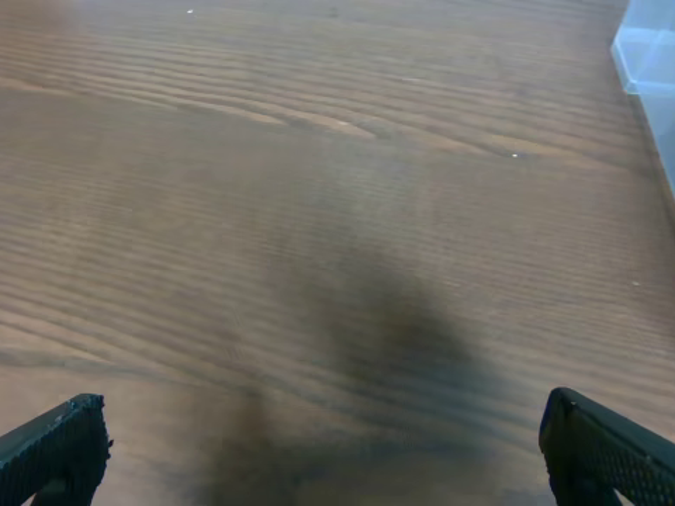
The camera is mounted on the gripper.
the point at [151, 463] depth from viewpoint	18 cm
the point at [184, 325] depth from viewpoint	22 cm
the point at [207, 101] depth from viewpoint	32 cm
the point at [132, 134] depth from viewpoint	30 cm
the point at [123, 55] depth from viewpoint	35 cm
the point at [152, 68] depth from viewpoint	34 cm
